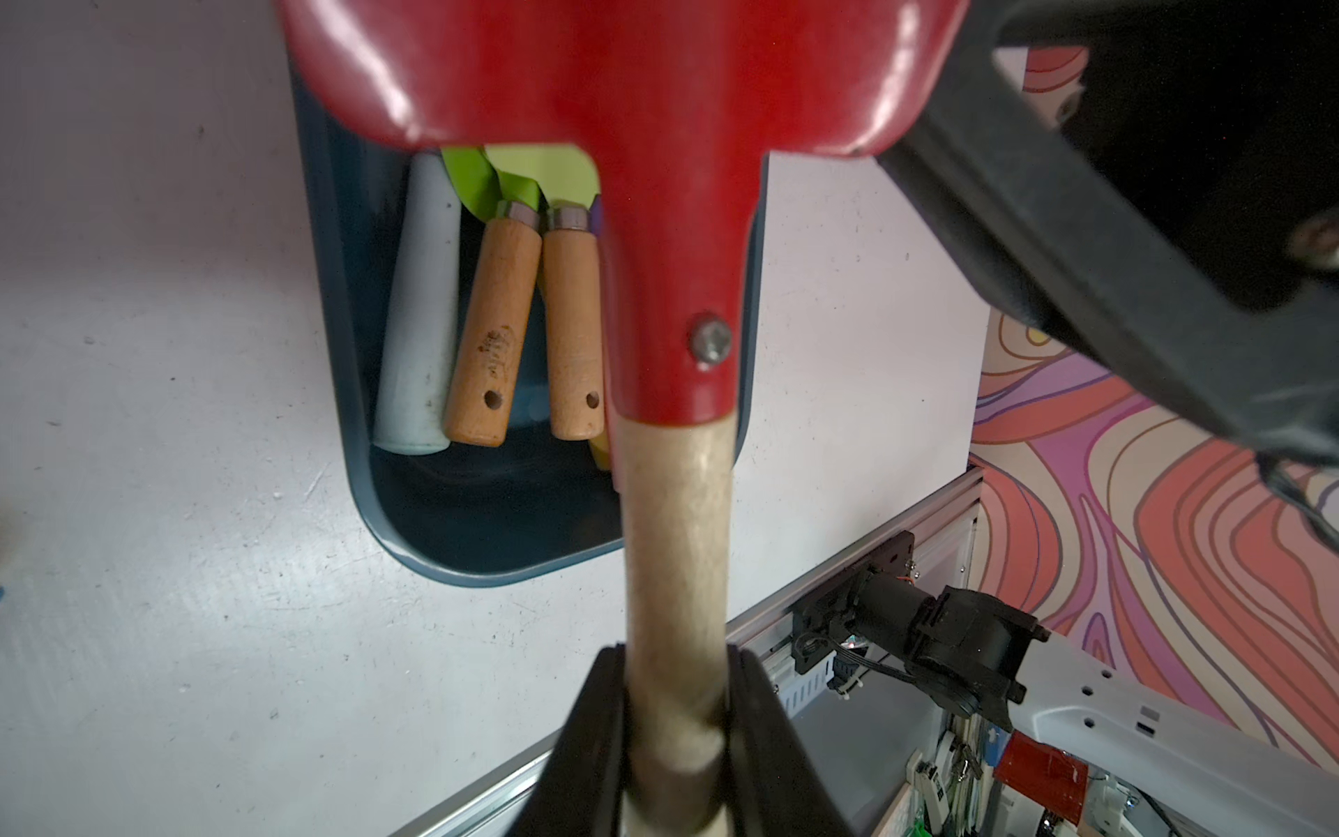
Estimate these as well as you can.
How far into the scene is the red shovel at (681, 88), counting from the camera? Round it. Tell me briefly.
I'd say 5 cm.
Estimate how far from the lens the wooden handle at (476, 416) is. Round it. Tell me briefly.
About 16 cm.
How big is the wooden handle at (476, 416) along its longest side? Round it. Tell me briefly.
I'd say 8 cm.
